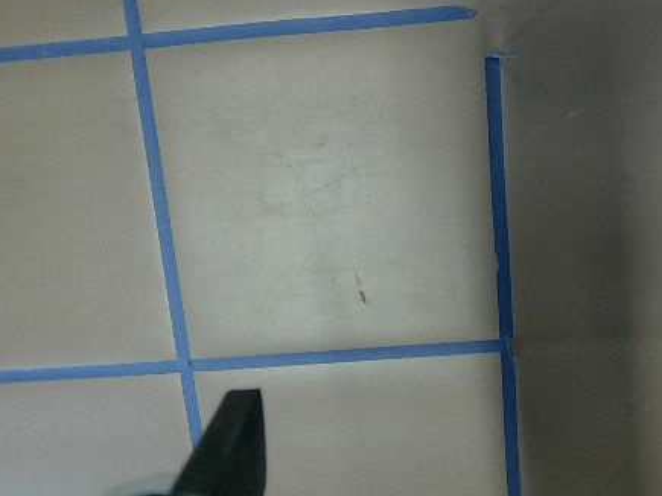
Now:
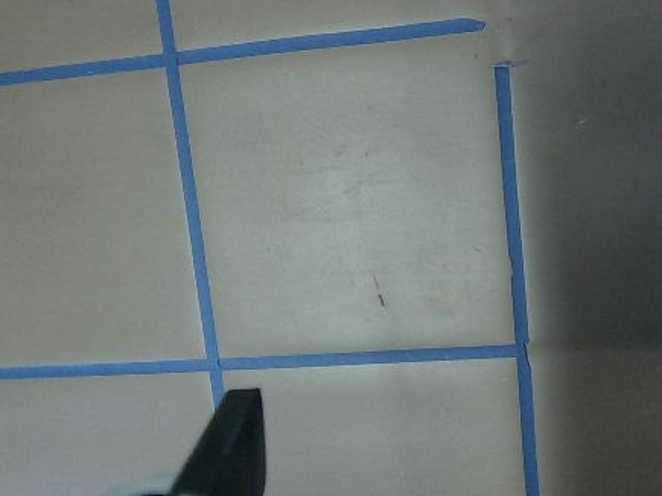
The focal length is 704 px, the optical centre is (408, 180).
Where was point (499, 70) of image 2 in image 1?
[490, 61]
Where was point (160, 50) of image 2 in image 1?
[124, 32]
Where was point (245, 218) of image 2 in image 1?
[219, 212]
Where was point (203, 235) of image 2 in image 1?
[172, 230]
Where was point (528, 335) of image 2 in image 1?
[513, 331]
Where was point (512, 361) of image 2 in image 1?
[496, 357]
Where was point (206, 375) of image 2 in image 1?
[176, 376]
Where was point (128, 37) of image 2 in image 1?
[88, 17]
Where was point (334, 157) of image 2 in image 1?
[314, 149]
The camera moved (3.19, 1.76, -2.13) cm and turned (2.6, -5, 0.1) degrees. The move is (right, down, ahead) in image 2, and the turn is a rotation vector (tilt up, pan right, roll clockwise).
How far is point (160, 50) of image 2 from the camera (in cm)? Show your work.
Match in image 1: (124, 32)
Lens distortion: small
Corrected for the turn = (124, 32) rotated by (-2.6, 5, -0.1) degrees = (195, 69)
Shift in x = 195 - 160 = 35 px
Pixels from centre = 195 - 408 = -213 px
Depth = (focal length * move right - pixels from centre * move ahead) / shift = (704 * 3.19 - (-213) * (-2.13)) / 35 = (2245.76 - 453.69) / 35 = 1792.07 / 35 = 51.2 cm
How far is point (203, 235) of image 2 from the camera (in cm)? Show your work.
Match in image 1: (172, 230)
Lens distortion: small
Corrected for the turn = (172, 230) rotated by (-2.6, 5, -0.1) degrees = (238, 261)
Shift in x = 238 - 203 = 35 px
Pixels from centre = 238 - 408 = -170 px
Depth = (focal length * move right - pixels from centre * move ahead) / shift = (704 * 3.19 - (-170) * (-2.13)) / 35 = (2245.76 - 362.1) / 35 = 1883.66 / 35 = 53.8 cm
